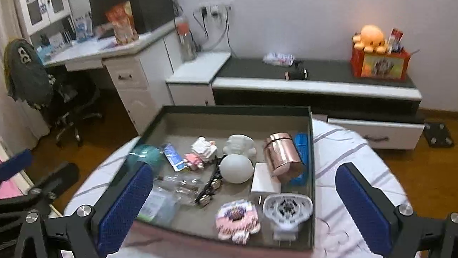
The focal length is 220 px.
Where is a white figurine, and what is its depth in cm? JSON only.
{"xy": [239, 144], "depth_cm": 31.0}
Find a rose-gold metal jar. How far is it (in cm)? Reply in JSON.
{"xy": [282, 156], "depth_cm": 26.7}
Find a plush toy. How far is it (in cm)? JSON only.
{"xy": [372, 37], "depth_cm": 96.4}
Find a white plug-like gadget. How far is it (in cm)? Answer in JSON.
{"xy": [286, 209], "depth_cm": 23.3}
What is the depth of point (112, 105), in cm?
197.0
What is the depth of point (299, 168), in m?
0.264
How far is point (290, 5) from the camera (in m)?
1.200
